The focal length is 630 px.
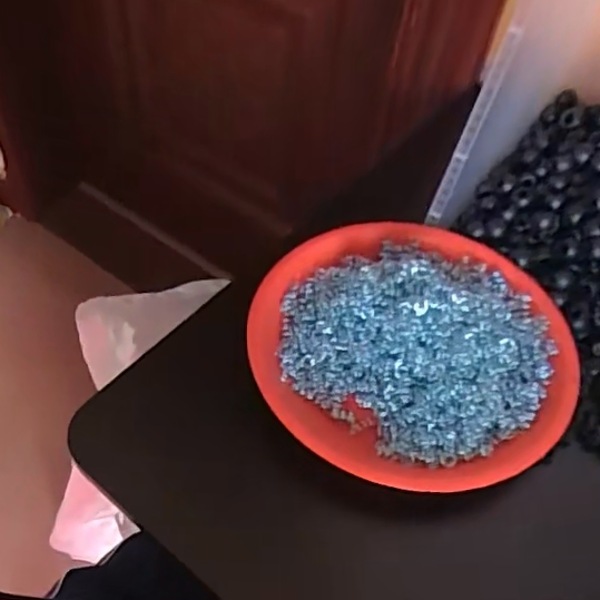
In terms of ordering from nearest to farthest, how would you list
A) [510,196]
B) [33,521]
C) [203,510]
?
[203,510]
[510,196]
[33,521]

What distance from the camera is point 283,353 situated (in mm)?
399

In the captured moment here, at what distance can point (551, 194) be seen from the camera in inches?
18.69

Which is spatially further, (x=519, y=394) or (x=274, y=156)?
(x=274, y=156)

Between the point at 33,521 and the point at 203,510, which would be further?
the point at 33,521

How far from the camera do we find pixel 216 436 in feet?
1.195

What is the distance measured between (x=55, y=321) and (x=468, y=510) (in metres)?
1.257

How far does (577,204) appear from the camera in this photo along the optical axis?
1.519 ft

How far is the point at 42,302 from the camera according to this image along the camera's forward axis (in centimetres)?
144.7

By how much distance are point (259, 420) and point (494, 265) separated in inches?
7.78

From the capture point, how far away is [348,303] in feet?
1.357

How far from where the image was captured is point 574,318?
438 millimetres

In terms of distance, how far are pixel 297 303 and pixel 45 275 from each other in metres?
1.215

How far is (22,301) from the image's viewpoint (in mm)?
1437

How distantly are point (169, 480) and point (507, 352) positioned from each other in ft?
0.713

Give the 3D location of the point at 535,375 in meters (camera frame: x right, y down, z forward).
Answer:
(0.139, 0.048, 0.398)

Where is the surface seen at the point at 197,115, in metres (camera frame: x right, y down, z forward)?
(-0.227, -0.385, 1.406)

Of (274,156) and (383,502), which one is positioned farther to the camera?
(274,156)

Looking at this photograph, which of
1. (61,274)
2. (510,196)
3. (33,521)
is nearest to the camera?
(510,196)

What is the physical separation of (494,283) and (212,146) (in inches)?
43.04

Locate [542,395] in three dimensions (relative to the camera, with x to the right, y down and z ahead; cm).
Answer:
(14.1, 5.9, 39.1)

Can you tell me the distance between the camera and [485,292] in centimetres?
42.9

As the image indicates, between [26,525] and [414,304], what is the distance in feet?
3.896
